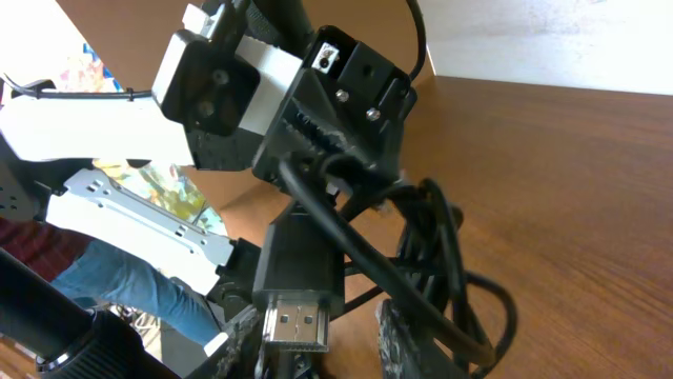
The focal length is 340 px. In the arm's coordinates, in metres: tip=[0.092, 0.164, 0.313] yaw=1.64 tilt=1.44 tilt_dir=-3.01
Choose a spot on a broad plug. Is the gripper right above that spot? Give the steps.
Broad plug: at (296, 310)
Going straight down, the gripper lands at: (332, 314)
Offset right in the picture ~ -0.008 m
Offset up in the picture ~ -0.002 m
Picture right, in the arm's axes = (cos(yaw), sin(yaw)) = (cos(1.64), sin(1.64)) = (-0.069, 0.998)
Picture up, in the arm's axes = (-sin(yaw), cos(yaw)) = (-0.998, -0.069)
Move = offset right * picture right + offset up * picture up = -0.008 * (-0.069, 0.998) + (-0.002) * (-0.998, -0.069) = (0.003, -0.008) m
Target = tip + move = (0.092, 0.164) + (0.003, -0.008) = (0.095, 0.156) m
Length of the move = sqrt(0.003**2 + (-0.008)**2) = 0.009 m
Lined up (within 0.02 m)? 0.009 < 0.02, so yes
